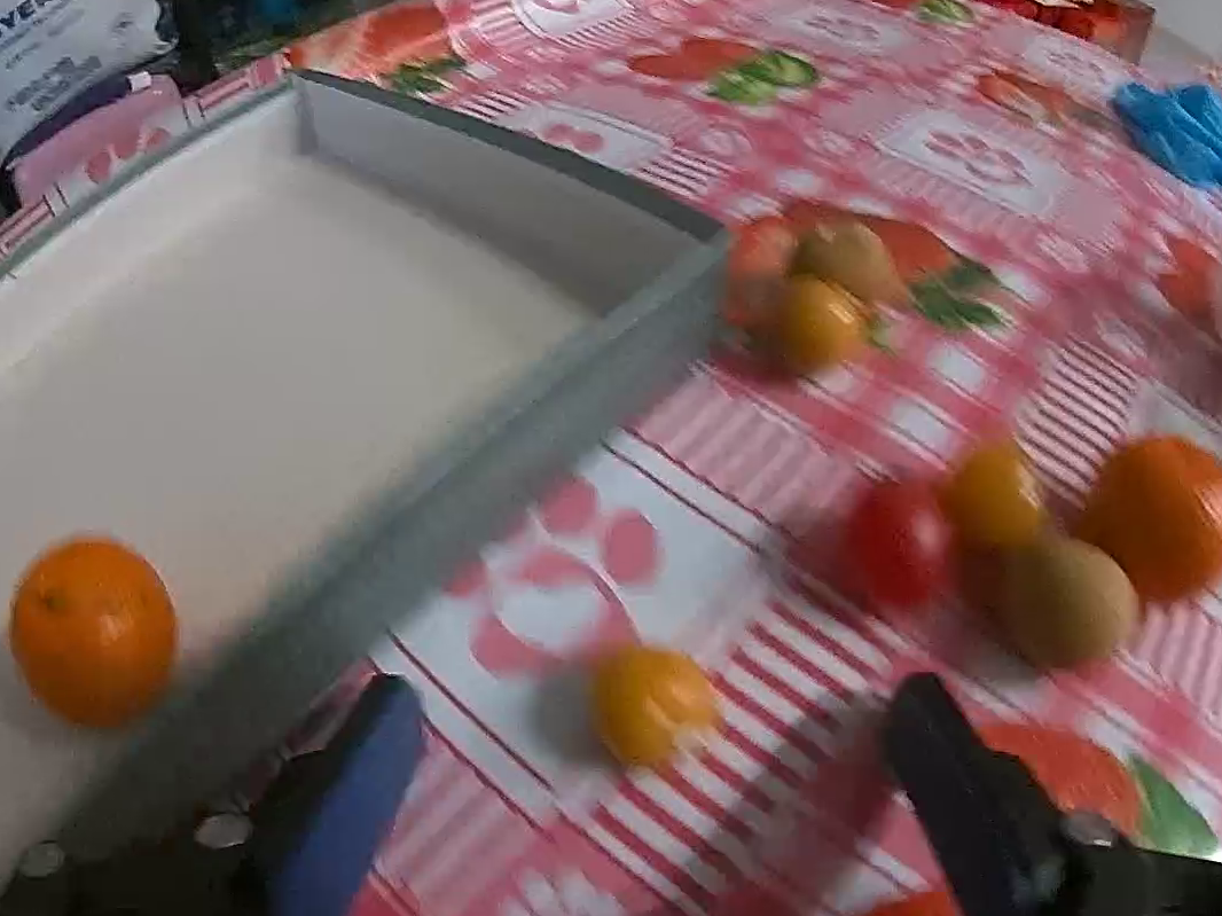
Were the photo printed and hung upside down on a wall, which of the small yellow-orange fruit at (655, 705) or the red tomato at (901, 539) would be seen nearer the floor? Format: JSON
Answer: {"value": "the red tomato"}
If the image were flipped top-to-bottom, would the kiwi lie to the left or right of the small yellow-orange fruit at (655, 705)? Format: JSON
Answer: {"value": "right"}
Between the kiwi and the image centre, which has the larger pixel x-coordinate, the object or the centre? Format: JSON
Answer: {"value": "the object"}
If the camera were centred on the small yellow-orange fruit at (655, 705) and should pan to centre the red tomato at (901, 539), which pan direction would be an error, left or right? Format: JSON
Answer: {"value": "left"}
